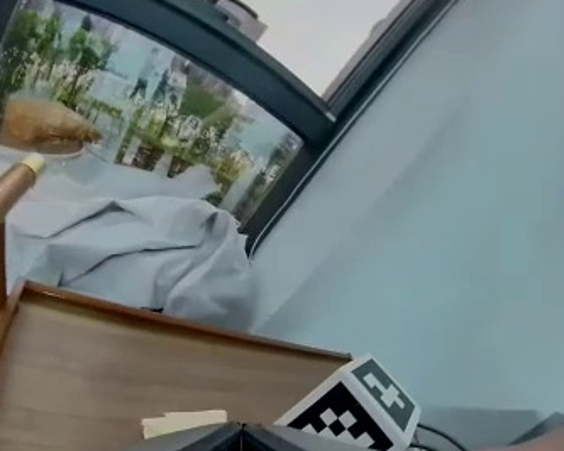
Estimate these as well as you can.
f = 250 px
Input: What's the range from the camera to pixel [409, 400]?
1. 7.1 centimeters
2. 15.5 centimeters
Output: 2
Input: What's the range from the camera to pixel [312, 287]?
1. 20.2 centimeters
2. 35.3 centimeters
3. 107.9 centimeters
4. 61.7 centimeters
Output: 4
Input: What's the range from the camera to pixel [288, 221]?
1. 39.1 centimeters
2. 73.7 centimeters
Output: 2
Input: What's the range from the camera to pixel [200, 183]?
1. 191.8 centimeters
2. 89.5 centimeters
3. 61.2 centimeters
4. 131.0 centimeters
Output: 2
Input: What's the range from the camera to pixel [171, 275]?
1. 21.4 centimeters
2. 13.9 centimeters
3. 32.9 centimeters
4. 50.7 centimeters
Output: 4
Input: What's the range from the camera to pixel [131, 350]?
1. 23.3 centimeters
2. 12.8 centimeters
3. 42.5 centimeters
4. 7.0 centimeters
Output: 1
